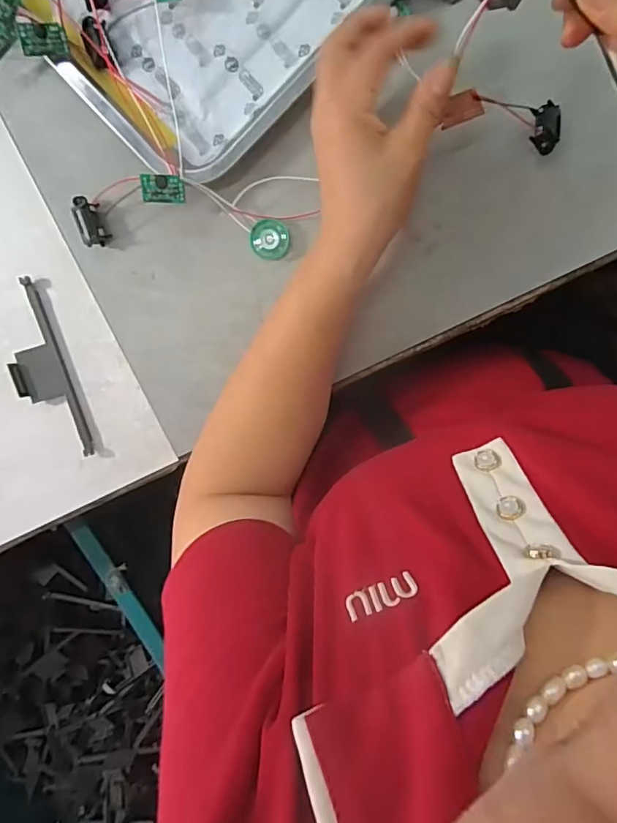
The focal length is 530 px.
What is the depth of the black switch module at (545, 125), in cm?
35.3
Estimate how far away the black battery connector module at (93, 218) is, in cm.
38.6
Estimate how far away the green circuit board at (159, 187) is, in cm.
36.3
